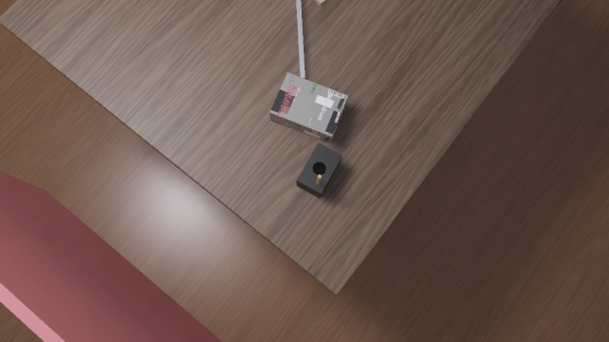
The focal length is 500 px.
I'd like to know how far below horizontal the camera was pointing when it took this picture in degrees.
76 deg
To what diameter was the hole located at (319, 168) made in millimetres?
29 mm
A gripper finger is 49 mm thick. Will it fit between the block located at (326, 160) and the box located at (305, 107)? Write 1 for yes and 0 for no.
0
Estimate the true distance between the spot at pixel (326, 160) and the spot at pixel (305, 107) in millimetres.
124 mm
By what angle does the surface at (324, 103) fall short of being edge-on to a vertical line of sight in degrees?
90 deg
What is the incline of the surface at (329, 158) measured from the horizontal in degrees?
0 deg
